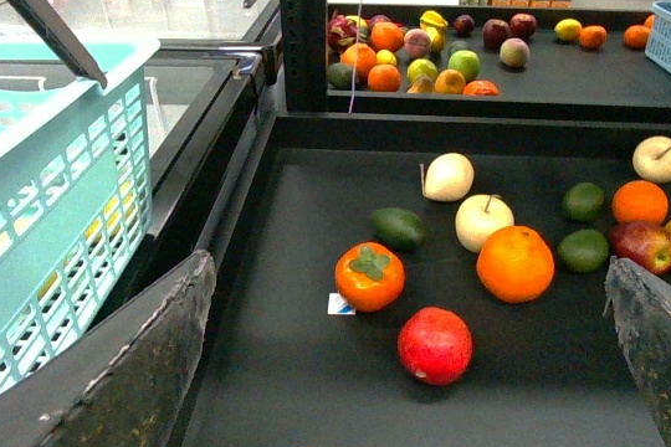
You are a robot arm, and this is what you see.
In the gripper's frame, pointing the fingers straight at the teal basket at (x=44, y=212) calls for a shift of 21.3 centimetres left and 11.2 centimetres down.
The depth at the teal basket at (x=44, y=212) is 31.2 centimetres.
